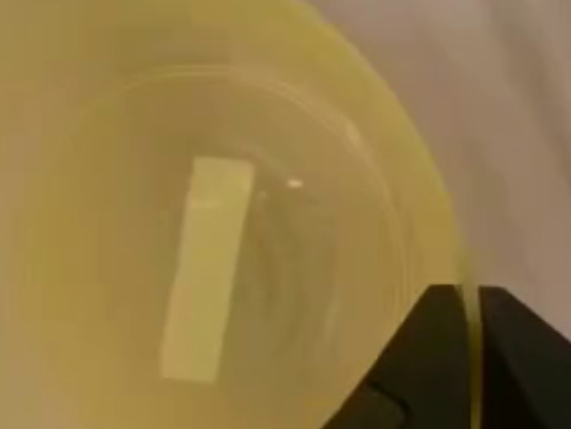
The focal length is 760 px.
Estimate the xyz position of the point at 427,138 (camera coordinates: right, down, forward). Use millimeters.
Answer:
(30, -16, 157)

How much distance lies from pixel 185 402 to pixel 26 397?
2.9 cm

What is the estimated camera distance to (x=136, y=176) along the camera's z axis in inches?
6.08

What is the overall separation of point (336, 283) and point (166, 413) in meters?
0.043

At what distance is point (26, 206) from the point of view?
0.154m

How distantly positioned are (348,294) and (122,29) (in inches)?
2.59

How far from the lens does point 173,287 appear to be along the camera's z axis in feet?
0.516

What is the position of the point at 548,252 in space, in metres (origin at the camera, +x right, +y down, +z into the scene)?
(0.056, 0.008, 0.153)

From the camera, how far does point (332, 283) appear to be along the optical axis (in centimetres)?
15.3

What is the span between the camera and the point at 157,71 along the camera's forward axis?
0.148m

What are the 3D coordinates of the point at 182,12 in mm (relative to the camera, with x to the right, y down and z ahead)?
(-18, -36, 138)

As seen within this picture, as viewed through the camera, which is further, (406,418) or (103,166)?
(103,166)

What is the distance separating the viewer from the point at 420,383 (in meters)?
0.074

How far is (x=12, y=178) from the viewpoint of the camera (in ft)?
0.499

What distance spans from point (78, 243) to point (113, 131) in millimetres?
23

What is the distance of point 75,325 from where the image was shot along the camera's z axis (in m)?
0.158

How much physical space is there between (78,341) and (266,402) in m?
0.039

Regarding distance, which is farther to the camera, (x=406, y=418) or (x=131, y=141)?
(x=131, y=141)

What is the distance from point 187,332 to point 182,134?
40mm

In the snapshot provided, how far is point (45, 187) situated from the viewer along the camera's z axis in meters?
0.154
